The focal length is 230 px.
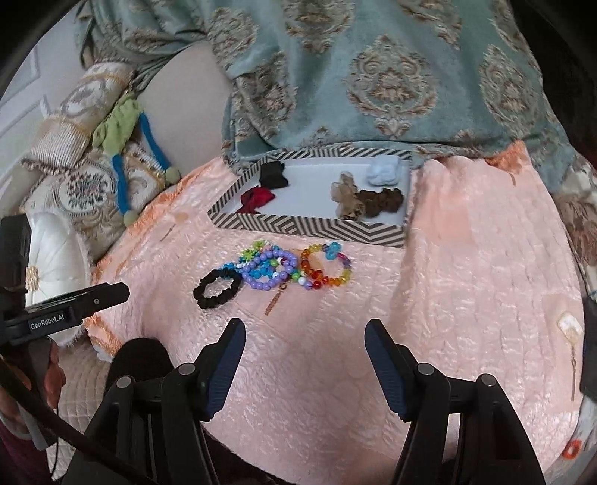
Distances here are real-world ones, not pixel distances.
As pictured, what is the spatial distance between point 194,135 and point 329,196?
624 mm

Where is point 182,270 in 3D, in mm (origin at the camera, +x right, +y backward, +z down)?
(-196, -347, 10)

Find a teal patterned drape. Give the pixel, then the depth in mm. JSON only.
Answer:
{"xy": [373, 75], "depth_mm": 360}

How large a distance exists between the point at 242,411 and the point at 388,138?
1.775 feet

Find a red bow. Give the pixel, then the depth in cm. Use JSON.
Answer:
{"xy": [256, 199], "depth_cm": 40.5}

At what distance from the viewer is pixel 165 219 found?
1.712ft

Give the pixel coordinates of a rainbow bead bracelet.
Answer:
[327,267]

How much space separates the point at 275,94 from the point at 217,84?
0.722 feet

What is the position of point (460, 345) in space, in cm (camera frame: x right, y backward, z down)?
(14.5, -16.3, 7.3)

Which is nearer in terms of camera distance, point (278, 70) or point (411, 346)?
point (411, 346)

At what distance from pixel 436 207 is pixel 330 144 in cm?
30.2

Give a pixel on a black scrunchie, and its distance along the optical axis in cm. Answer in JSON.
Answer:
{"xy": [217, 288], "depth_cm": 29.8}

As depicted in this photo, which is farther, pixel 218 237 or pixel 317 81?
pixel 317 81

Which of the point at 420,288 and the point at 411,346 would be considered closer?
the point at 411,346

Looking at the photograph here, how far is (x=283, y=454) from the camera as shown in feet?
0.49

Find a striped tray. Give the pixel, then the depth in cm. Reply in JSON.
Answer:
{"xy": [306, 227], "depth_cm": 30.9}

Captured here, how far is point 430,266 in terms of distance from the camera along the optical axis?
0.23 m

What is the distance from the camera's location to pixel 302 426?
6.43 inches

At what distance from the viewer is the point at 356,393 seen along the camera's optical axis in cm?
16.8

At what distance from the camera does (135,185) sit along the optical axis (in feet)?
2.19

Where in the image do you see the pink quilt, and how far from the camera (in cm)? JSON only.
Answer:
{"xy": [466, 261], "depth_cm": 21.9}

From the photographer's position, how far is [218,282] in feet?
1.00

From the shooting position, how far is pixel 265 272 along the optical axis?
0.960ft
